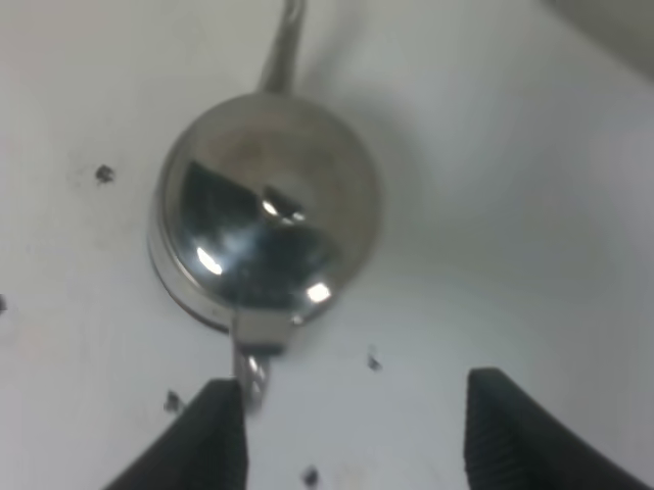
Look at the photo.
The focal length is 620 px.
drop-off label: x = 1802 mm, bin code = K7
Let me know the depth of the point at (609, 411). Answer in a sentence.
Answer: The range from the camera to the point at (609, 411) is 32.4 cm.
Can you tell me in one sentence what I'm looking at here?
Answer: A shiny, round metal object with narrow parts sticking out on two sides sits on a pale surface dotted with small dark marks, with two dark gripper fingers at the bottom edge.
Estimate the distance that separates the point at (372, 379) and the teapot at (267, 218). Answer in a sentence.
Answer: Measured point to point, the point at (372, 379) and the teapot at (267, 218) are 13.2 cm apart.
How far is the teapot at (267, 218) from where the picture was taken? Answer in a sentence.
Answer: The camera sees the teapot at (267, 218) at a depth of 20.0 cm.
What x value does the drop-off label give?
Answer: The label gives an x value of 1802 mm.
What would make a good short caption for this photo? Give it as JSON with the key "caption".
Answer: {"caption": "Shiny metal vessel on a pale, speckled surface, seen from above"}
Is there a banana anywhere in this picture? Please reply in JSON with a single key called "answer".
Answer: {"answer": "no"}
